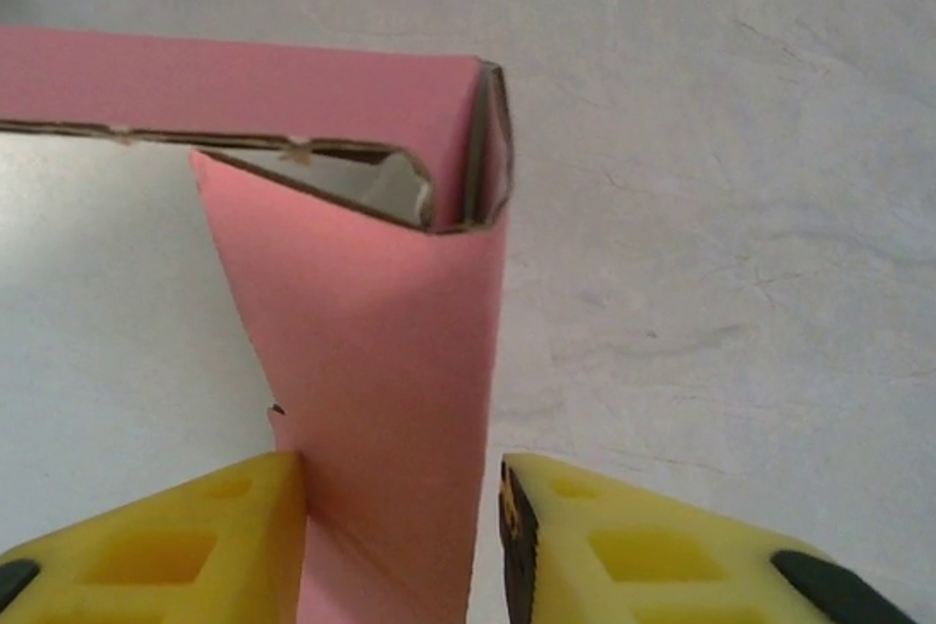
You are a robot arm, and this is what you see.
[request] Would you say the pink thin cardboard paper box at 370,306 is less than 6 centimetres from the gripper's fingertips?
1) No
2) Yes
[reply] 2
